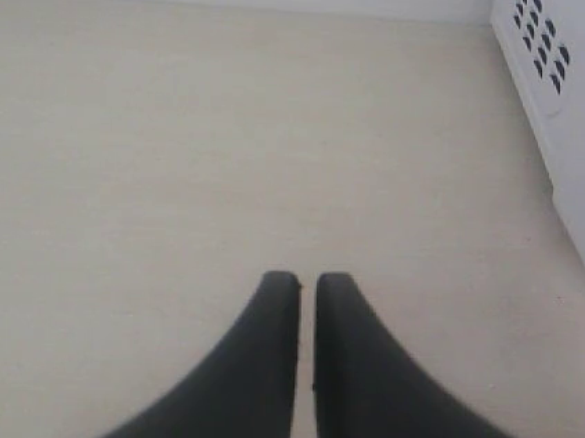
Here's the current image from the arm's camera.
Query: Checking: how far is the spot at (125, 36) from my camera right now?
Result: 0.60 metres
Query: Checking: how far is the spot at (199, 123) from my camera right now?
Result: 0.49 metres
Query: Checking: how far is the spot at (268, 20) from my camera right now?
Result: 0.64 metres
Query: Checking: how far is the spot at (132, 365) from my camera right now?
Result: 0.32 metres
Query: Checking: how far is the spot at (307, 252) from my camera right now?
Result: 0.38 metres
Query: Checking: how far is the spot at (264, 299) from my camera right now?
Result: 0.10 metres
